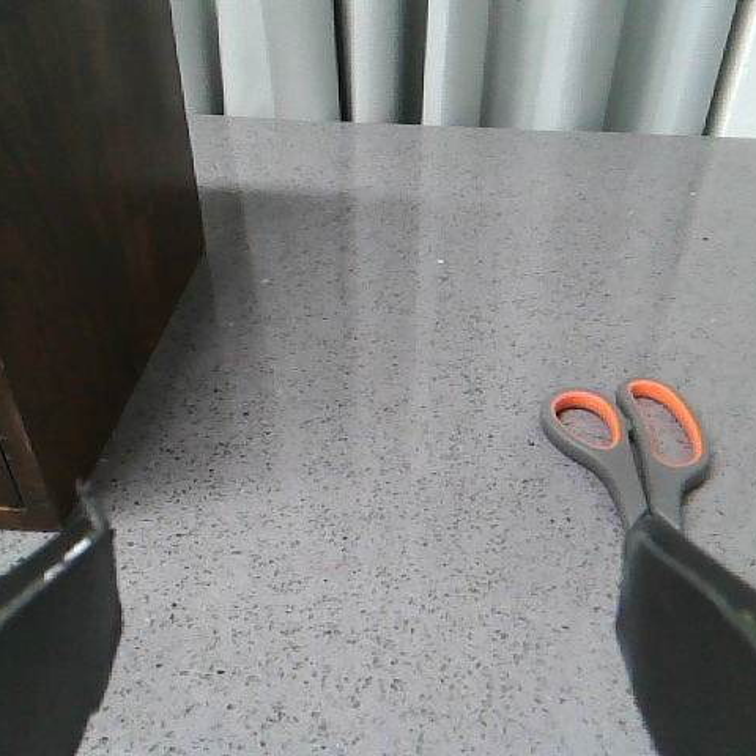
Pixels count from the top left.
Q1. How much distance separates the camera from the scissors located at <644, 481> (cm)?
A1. 35.7 cm or so.

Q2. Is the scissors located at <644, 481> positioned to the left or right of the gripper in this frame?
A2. Easy: right.

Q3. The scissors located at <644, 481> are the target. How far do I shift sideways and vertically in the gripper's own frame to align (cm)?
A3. Move 12.5 cm to the right and 10.6 cm down.

